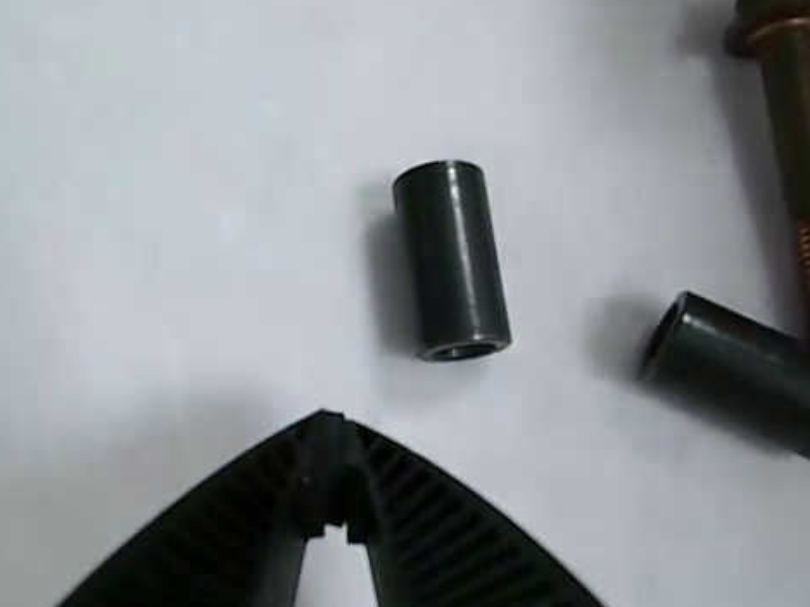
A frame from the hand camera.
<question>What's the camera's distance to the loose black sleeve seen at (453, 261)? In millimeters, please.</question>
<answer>approx. 149 mm</answer>
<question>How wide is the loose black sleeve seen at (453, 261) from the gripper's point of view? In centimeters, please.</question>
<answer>approx. 1.7 cm</answer>
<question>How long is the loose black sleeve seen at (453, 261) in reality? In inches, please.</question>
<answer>approx. 1.6 in</answer>
